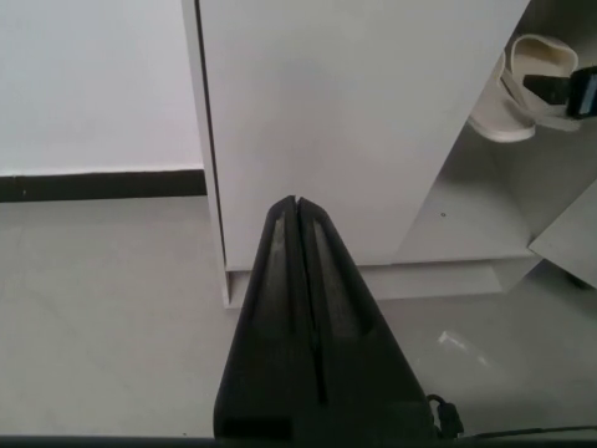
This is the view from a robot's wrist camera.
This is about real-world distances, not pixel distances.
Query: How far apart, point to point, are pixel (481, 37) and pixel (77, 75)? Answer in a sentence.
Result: It's about 0.594 metres.
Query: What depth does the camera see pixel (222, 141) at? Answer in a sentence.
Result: Pixel (222, 141) sits about 0.413 metres away.
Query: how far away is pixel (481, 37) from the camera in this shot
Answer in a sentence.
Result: I'd estimate 0.361 metres.
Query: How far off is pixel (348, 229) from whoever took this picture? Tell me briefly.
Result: Roughly 0.565 metres.
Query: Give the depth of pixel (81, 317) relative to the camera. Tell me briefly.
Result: 0.705 metres from the camera.
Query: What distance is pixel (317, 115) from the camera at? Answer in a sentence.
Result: The camera is 0.404 metres from pixel (317, 115).
